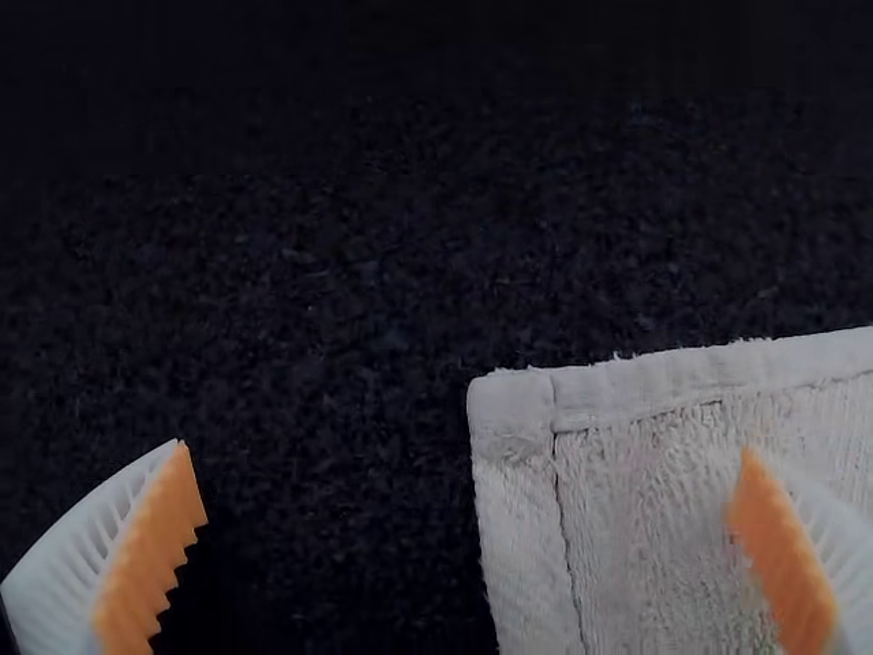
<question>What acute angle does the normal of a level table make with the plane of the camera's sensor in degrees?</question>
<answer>65</answer>
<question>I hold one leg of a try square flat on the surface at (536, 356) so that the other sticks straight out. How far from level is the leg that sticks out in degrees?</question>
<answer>90</answer>
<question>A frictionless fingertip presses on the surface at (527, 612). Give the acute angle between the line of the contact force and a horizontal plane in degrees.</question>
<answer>88</answer>
